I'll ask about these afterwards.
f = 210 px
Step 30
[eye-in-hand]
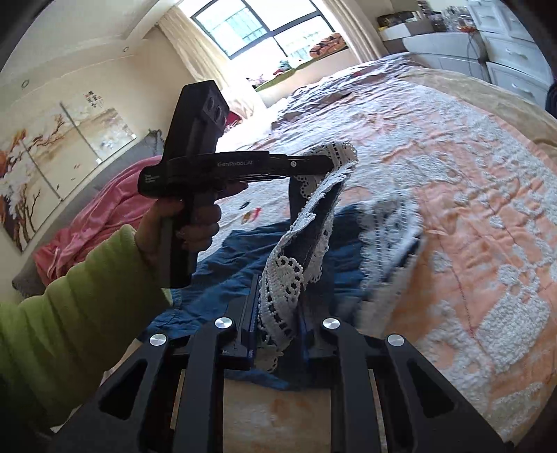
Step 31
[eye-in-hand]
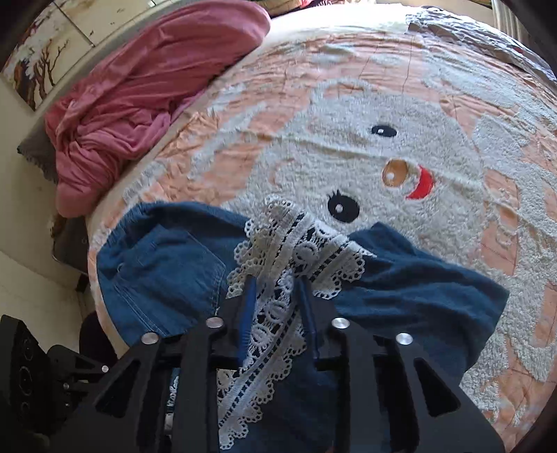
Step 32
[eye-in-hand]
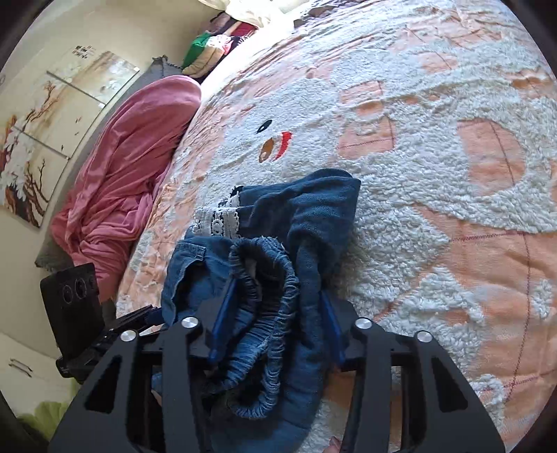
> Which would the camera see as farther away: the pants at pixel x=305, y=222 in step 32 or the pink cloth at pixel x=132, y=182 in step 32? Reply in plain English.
The pink cloth, by depth.
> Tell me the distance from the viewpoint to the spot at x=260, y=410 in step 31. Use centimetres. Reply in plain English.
That's 10.5 cm.
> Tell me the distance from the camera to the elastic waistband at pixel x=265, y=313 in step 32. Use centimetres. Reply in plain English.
I'd estimate 11.2 cm.
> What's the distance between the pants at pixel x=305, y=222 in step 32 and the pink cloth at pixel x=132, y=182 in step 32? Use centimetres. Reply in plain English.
It comes to 79.2 cm.
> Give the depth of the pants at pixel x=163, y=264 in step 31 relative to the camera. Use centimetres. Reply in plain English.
18.6 cm or so.
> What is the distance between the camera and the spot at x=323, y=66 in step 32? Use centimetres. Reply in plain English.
Its depth is about 23.9 cm.
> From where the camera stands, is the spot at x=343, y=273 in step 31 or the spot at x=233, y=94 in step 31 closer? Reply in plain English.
The spot at x=343, y=273 in step 31 is in front.
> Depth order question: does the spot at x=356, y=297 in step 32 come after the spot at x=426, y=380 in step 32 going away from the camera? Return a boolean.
true
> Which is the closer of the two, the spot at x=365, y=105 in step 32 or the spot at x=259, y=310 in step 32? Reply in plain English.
The spot at x=259, y=310 in step 32 is the nearer one.
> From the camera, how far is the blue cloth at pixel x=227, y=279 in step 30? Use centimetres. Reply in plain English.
I'd say 28.8 cm.
